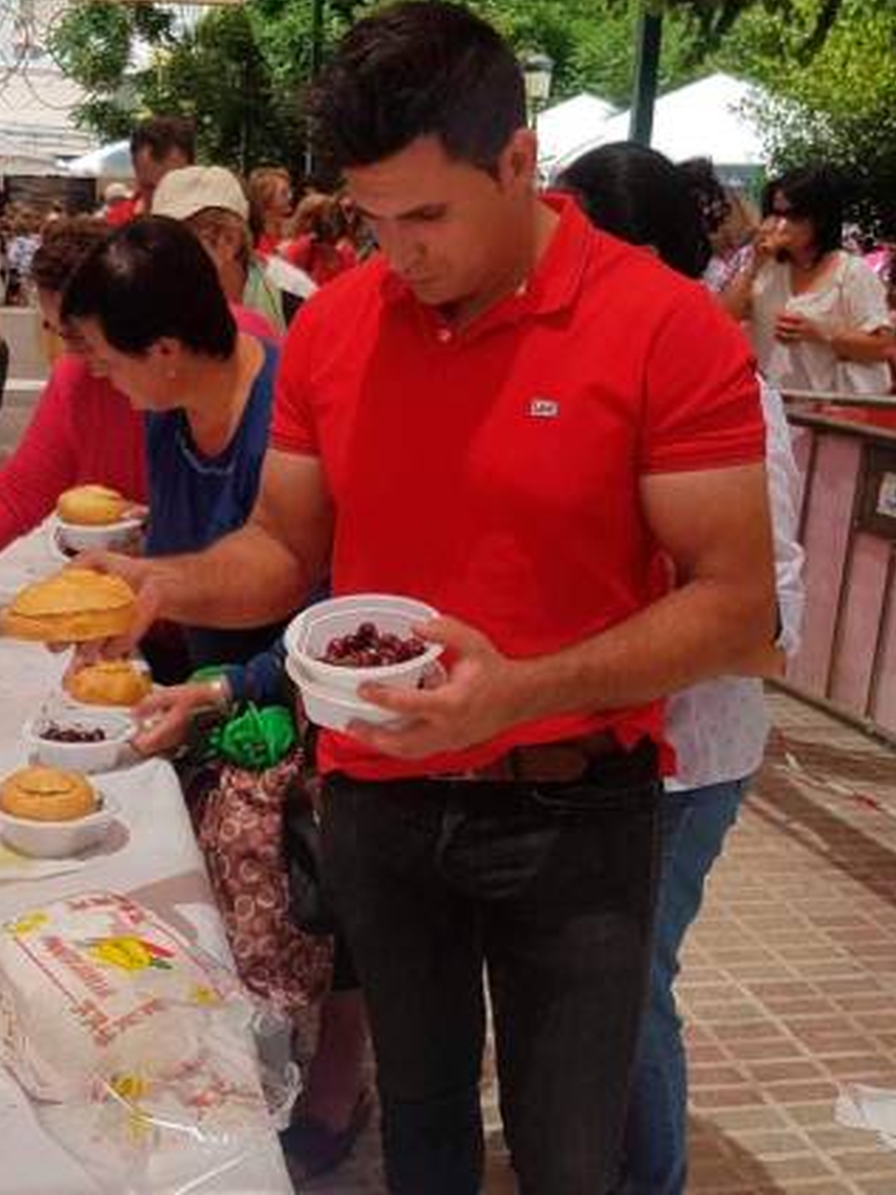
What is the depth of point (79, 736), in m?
2.723
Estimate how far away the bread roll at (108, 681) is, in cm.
295.5
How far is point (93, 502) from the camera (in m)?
4.098
